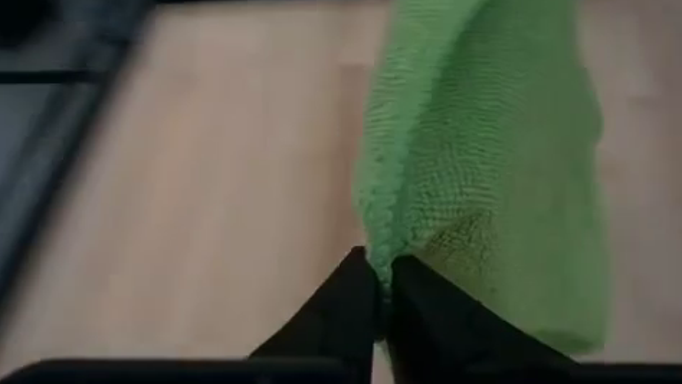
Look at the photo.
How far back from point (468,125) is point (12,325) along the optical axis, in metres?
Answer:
0.230 meters
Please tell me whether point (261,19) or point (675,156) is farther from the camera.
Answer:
point (261,19)
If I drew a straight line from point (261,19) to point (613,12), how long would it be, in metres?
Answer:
0.375 meters
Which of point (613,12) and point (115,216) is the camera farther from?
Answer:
point (613,12)
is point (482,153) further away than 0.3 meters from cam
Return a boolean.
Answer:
false
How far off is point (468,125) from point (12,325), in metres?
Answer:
0.388 meters
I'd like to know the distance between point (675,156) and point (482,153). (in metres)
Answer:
0.341 meters
